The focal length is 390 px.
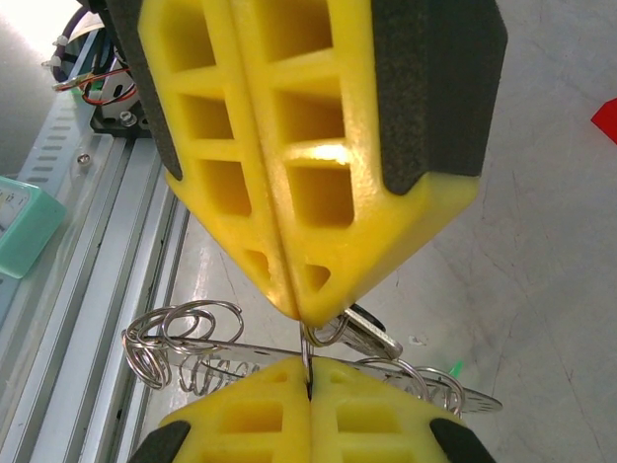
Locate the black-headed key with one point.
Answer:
(375, 334)

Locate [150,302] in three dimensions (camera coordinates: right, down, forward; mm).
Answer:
(-109, 49, 265)

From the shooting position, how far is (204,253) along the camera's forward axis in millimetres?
278

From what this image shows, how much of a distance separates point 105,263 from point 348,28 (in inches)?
11.05

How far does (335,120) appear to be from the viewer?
62 mm

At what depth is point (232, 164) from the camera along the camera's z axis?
7.1 cm

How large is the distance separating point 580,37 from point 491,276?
278 millimetres

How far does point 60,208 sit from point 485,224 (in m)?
0.312

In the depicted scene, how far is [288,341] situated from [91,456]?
0.131 m

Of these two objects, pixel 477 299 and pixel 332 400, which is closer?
pixel 332 400

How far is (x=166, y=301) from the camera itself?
0.263 metres

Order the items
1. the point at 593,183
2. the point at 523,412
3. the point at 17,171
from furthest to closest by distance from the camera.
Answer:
the point at 17,171
the point at 593,183
the point at 523,412

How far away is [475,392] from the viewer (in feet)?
0.752

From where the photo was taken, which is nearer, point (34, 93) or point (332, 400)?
point (332, 400)

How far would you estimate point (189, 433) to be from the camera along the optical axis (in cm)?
6.0

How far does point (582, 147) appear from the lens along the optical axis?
311mm

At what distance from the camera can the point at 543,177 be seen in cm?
30.0

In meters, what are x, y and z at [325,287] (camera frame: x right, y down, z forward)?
(0.003, 0.009, 0.065)
